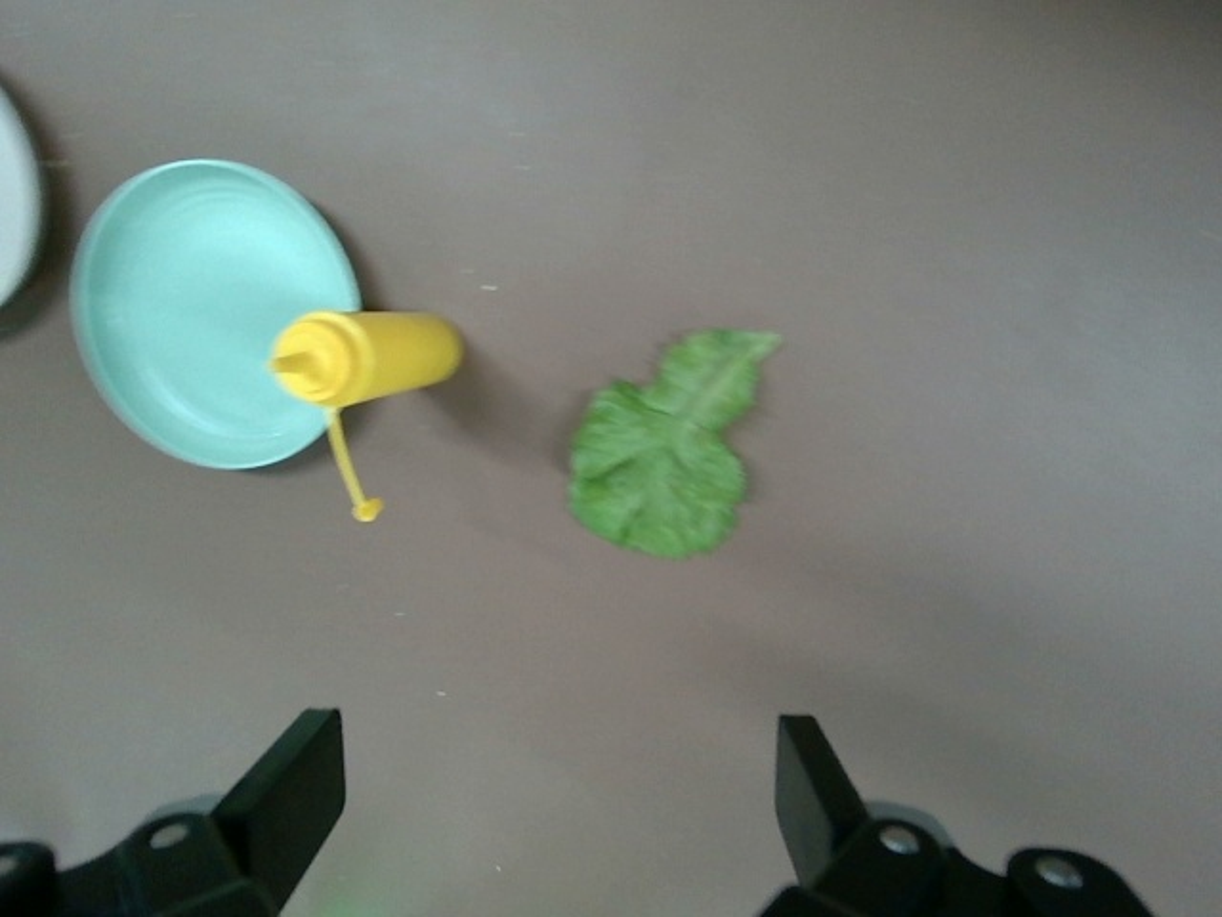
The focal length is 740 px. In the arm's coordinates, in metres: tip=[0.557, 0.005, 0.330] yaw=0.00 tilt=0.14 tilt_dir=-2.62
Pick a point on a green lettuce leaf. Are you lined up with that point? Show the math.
Green lettuce leaf: pixel (659, 486)
Going straight down, the gripper lands at: (656, 461)
Gap right in the image ≈ 0.002 m
Gap up in the image ≈ -0.017 m
Image right, in the arm's axes = (cos(yaw), sin(yaw)) = (cos(0.00), sin(0.00)) = (1.000, 0.000)
Image up, in the arm's axes = (-sin(yaw), cos(yaw)) = (0.000, 1.000)
Move = gap right * image right + gap up * image up = 0.002 * (1.000, 0.000) + (-0.017) * (0.000, 1.000) = (0.002, -0.017) m
New position = tip + move = (0.557, 0.005) + (0.002, -0.017) = (0.559, -0.012) m
Distance to move = sqrt(0.002^2 + (-0.017)^2) = 0.017 m
Lined up (within 0.02 m)? 0.017 < 0.02, so yes
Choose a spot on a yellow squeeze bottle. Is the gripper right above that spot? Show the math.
Yellow squeeze bottle: pixel (337, 362)
Going straight down, the gripper lands at: (656, 461)
Gap right in the image ≈ -0.140 m
Gap up in the image ≈ 0.073 m
Image right, in the arm's axes = (cos(yaw), sin(yaw)) = (cos(0.00), sin(0.00)) = (1.000, 0.000)
Image up, in the arm's axes = (-sin(yaw), cos(yaw)) = (0.000, 1.000)
Move = gap right * image right + gap up * image up = -0.140 * (1.000, 0.000) + 0.073 * (0.000, 1.000) = (-0.140, 0.073) m
New position = tip + move = (0.557, 0.005) + (-0.140, 0.073) = (0.417, 0.078) m
Distance to move = sqrt((-0.140)^2 + 0.073^2) = 0.158 m
Lined up (within 0.02 m)? 0.158 >= 0.02, so no
